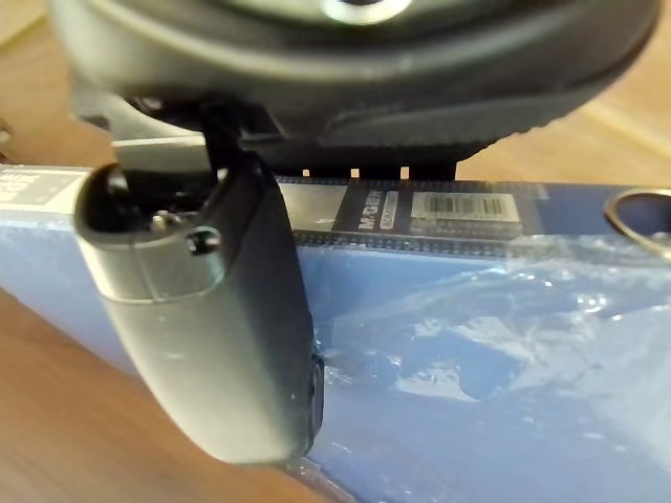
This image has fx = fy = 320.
[INFO] additional distance the spot at (428, 476) beyond the spot at (57, 239) (millimetres): 29
[INFO] the barcode label @ (464, 204) observed depth (millimetres): 81
[INFO] closer: the spot at (406, 453) or the spot at (614, 394): spot at (614, 394)
[INFO] measured depth of the folder @ (472, 346) (millimetres): 82
[INFO] the spot at (441, 399) depth from viewpoint (millimetres): 97
